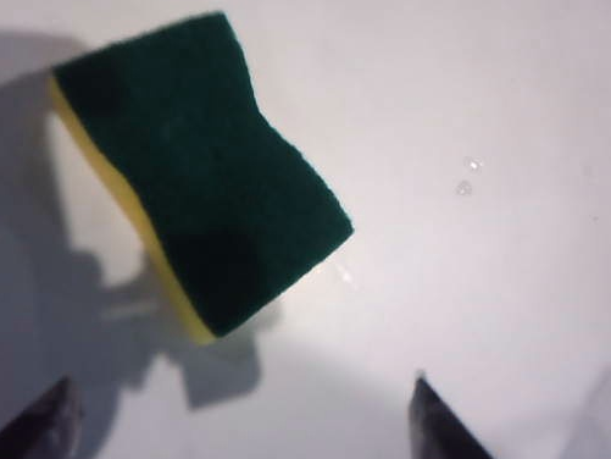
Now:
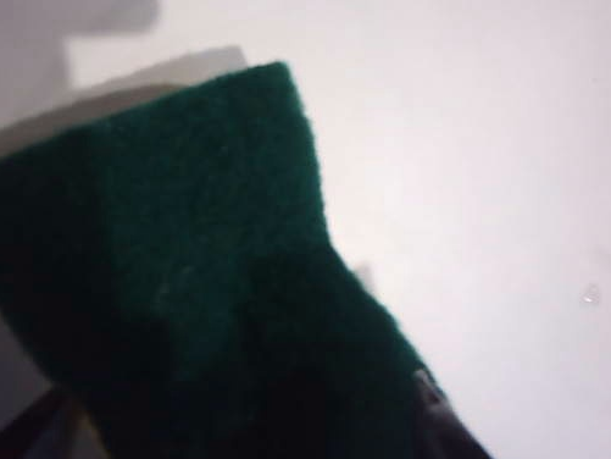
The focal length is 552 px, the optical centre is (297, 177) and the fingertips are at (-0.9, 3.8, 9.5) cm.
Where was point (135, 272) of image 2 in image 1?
[152, 116]
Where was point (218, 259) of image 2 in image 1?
[195, 113]
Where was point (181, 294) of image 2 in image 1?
[176, 129]
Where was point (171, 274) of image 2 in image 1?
[170, 118]
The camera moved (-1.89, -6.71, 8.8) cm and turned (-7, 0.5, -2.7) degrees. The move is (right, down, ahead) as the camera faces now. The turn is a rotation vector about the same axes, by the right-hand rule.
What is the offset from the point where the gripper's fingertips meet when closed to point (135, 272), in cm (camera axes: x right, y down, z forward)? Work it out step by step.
Same point in image 1: (152, 116)
Lens distortion: small
Without the rotation = (152, 116) rotated by (7, -0.5, 2.7) degrees = (148, 39)
Parallax in y = 39 - 272 = -233 px
Pixels from centre = 39 - 177 = -138 px
Depth = (focal length * move down - pixels from centre * move ahead) / parallax = (552 * (-6.71) - (-138) * 8.8) / (-233) = (-3703.92 - (-1214.4)) / (-233) = -2489.52 / (-233) = 10.7 cm
Right of the camera = (x - centre x) * depth / focal length = (135 - 297) * 10.7 / 552 = -3.1 cm
Down from the camera = (y - centre y) * depth / focal length = (272 - 177) * 10.7 / 552 = 1.8 cm
Offset = (right, down, depth) - fingertips = (-3.1, 1.8, 10.7) - (-0.9, 3.8, 9.5) = (-2.2, -2.0, 1.2) cm
Between the fingers? no
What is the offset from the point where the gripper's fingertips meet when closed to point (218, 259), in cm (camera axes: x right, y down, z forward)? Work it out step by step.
Same point in image 1: (195, 113)
Lens distortion: small
Without the rotation = (195, 113) rotated by (7, -0.5, 2.7) degrees = (192, 38)
Parallax in y = 38 - 259 = -221 px
Pixels from centre = 38 - 177 = -139 px
Depth = (focal length * move down - pixels from centre * move ahead) / parallax = (552 * (-6.71) - (-139) * 8.8) / (-221) = (-3703.92 - (-1223.2)) / (-221) = -2480.72 / (-221) = 11.2 cm
Right of the camera = (x - centre x) * depth / focal length = (218 - 297) * 11.2 / 552 = -1.6 cm
Down from the camera = (y - centre y) * depth / focal length = (259 - 177) * 11.2 / 552 = 1.7 cm
Offset = (right, down, depth) - fingertips = (-1.6, 1.7, 11.2) - (-0.9, 3.8, 9.5) = (-0.7, -2.1, 1.7) cm
Between the fingers? no
